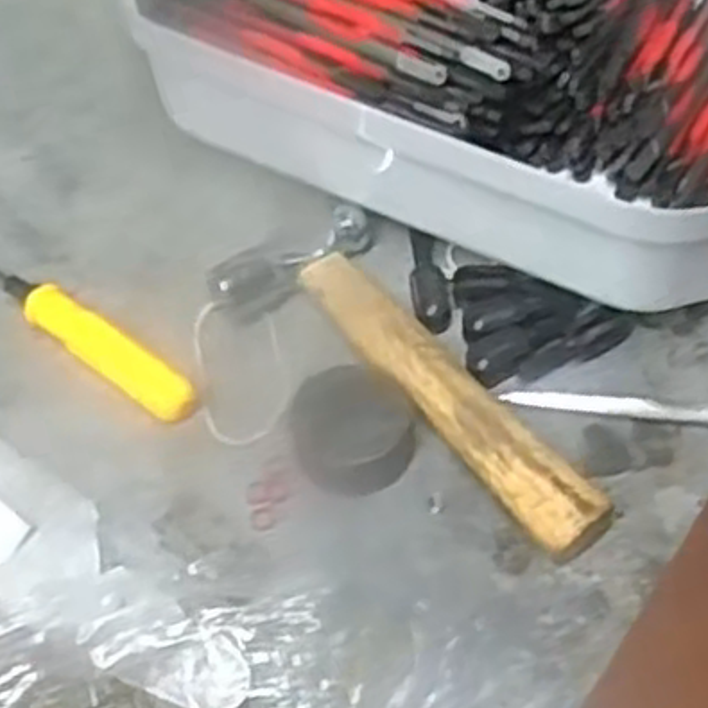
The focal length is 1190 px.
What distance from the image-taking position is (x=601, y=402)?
403mm

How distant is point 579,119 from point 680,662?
0.212 metres

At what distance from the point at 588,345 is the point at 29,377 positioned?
192 mm

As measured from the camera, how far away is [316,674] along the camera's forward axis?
0.348 m

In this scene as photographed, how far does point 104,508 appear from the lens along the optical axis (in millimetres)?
389

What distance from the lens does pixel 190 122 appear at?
455 millimetres

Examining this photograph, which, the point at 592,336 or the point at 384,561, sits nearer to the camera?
the point at 384,561

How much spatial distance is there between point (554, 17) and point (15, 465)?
24.6cm

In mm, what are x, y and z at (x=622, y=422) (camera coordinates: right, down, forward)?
(91, 23, 398)

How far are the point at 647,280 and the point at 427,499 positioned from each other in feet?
0.357

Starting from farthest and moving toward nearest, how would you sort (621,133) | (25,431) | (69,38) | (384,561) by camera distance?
(69,38) → (621,133) → (25,431) → (384,561)

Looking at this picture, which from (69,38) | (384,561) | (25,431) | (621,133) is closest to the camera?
(384,561)

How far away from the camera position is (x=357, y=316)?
408 millimetres

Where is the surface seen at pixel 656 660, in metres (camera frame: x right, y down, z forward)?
(0.091, 0.092, 0.349)

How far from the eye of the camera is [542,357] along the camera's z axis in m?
0.411

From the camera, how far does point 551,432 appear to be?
0.398 meters

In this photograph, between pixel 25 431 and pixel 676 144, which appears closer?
pixel 25 431

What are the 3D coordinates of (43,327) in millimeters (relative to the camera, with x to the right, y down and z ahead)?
(-105, -9, 422)

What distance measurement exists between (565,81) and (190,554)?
0.222 meters

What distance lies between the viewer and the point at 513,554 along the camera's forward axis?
370 millimetres

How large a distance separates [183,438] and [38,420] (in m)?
0.050

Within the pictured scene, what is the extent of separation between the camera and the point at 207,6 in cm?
44.5

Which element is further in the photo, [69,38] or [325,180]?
[69,38]
